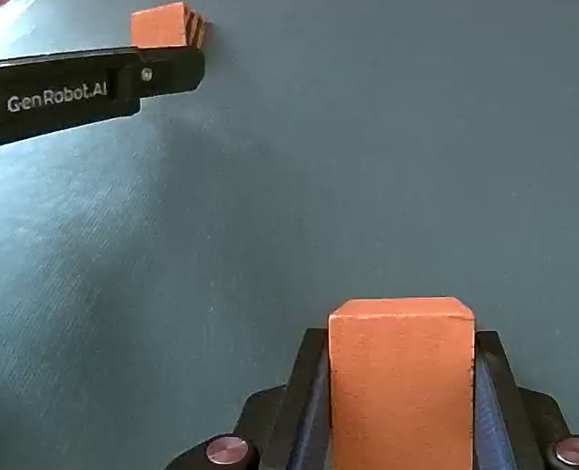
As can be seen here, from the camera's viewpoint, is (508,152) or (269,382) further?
(508,152)

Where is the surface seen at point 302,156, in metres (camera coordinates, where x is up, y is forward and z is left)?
(0.029, 0.208, -0.005)

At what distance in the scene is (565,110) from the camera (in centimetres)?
19.2

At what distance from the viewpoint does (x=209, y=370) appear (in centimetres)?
16.0

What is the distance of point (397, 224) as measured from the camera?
17.7 centimetres

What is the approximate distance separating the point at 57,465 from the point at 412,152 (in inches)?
6.36

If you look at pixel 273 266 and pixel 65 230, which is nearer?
pixel 273 266

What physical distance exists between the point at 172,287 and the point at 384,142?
93mm

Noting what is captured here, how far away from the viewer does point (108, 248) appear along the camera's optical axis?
20.3cm

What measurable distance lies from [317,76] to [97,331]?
14.1 centimetres

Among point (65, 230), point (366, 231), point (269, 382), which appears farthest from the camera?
point (65, 230)

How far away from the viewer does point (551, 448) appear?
0.242ft

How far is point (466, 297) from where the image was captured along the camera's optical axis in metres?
0.154

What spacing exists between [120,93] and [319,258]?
0.261 ft

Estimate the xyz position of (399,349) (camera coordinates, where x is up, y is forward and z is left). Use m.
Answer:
(-0.022, 0.104, -0.021)

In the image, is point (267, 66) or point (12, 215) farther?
point (267, 66)

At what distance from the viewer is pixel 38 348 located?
18.1cm

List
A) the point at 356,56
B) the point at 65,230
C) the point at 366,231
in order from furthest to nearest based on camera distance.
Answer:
the point at 356,56, the point at 65,230, the point at 366,231

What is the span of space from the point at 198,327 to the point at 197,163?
76 mm

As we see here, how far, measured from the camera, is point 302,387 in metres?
0.097

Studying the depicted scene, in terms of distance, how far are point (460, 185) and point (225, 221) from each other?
8.2cm

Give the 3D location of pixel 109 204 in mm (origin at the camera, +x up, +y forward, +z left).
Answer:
(11, 218, 74)

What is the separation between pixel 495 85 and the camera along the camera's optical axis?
0.209 meters
